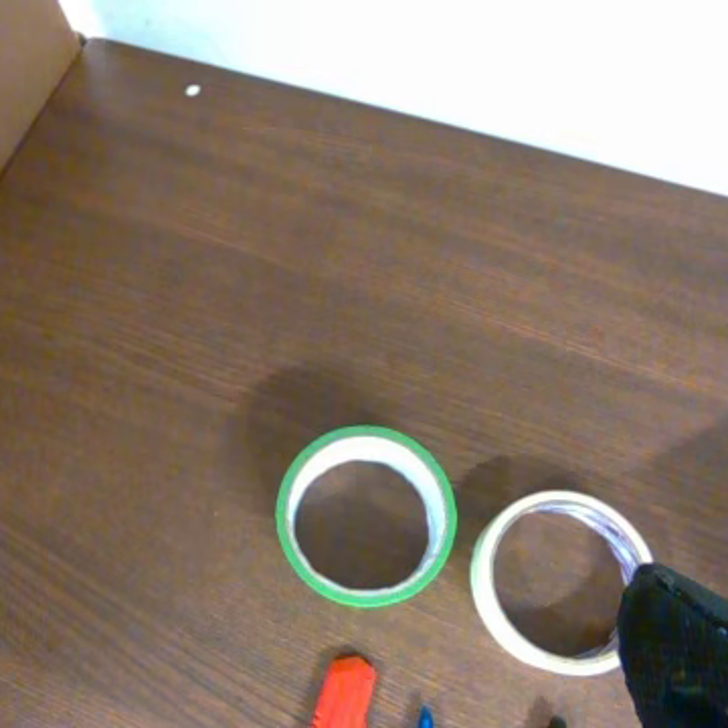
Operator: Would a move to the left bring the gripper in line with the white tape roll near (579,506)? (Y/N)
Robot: N
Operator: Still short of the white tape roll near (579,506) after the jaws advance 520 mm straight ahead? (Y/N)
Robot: N
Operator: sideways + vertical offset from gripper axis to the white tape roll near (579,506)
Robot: 147 mm to the right, 153 mm down
